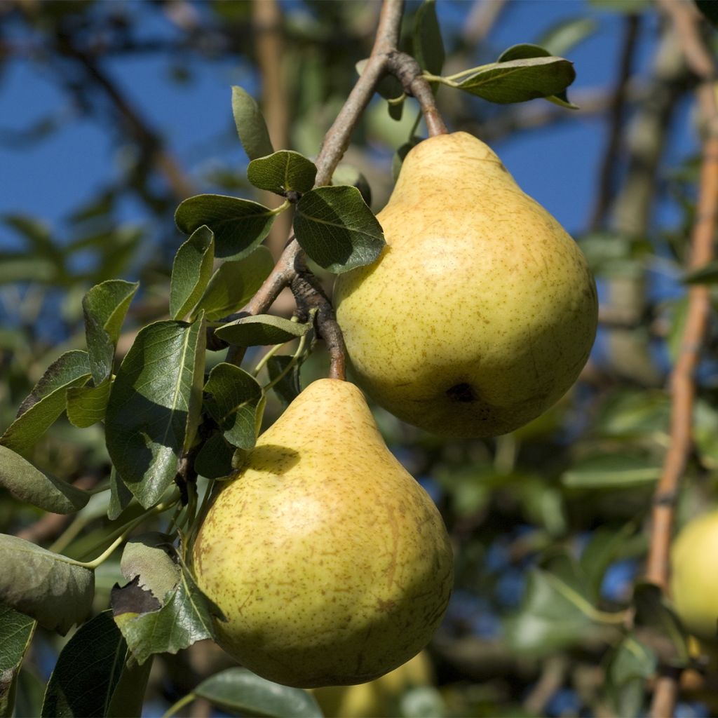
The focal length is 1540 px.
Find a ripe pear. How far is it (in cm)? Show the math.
Location: (324, 549)
Edge pixels: (322, 379), (326, 685)
Apparent size = √((326 − 322)² + (685 − 379)²) = 306 px
Actual size ≈ 9.2 cm
Depth = focal length × actual size / apparent size = 1540 × 9.2 / 306 = 46.3 cm
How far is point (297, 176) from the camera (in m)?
0.506
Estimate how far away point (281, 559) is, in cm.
45.3
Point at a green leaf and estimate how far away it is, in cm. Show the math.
Location: (155, 406)
Edge pixels: (138, 500), (175, 322)
Apparent size = √((175 − 138)² + (500 − 322)²) = 182 px
Actual size ≈ 5.5 cm
Depth = focal length × actual size / apparent size = 1540 × 5.5 / 182 = 46.5 cm
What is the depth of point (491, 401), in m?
0.520
